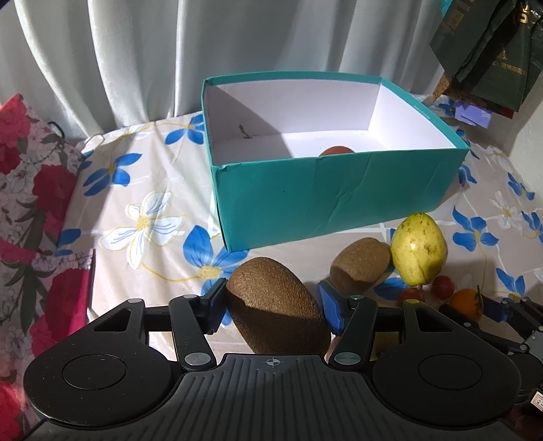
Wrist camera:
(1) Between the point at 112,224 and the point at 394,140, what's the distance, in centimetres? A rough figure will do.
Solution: 43 centimetres.
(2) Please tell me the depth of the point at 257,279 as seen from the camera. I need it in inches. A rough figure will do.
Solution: 5 inches.
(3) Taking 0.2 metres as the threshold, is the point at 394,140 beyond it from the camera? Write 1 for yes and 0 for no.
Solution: 1
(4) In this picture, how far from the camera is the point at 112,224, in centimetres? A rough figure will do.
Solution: 27 centimetres.
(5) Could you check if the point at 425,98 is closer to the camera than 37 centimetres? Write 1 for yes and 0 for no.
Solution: 0
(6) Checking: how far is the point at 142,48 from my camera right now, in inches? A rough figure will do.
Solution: 12 inches.
